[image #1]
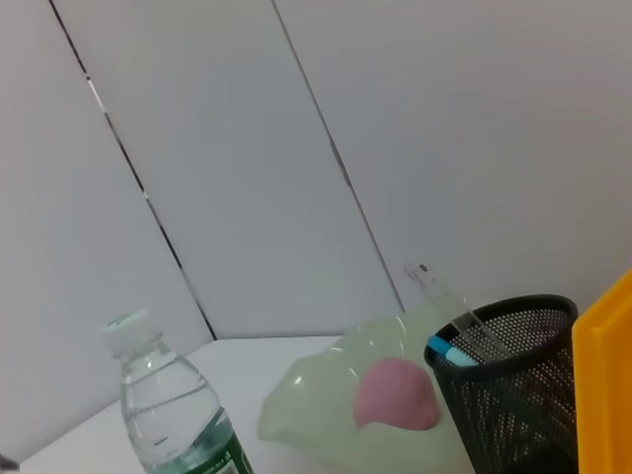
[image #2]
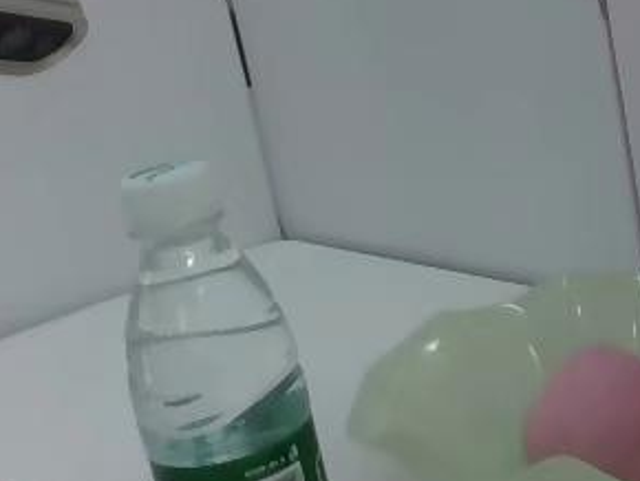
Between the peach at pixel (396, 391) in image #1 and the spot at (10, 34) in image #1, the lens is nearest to the peach at pixel (396, 391) in image #1.
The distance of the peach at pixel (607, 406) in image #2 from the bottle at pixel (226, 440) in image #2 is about 162 millimetres.
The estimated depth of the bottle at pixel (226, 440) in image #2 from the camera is 450 millimetres.
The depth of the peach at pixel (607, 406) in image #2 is 524 millimetres.
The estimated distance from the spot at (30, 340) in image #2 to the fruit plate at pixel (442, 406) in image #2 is 440 millimetres.
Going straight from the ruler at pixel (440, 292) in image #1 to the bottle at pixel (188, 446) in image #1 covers 176 millimetres.
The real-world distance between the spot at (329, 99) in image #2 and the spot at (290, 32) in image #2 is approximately 61 millimetres.
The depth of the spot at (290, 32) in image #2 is 968 millimetres.
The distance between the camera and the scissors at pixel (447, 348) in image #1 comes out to 369 millimetres.
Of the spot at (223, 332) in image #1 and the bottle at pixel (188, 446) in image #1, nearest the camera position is the bottle at pixel (188, 446) in image #1.
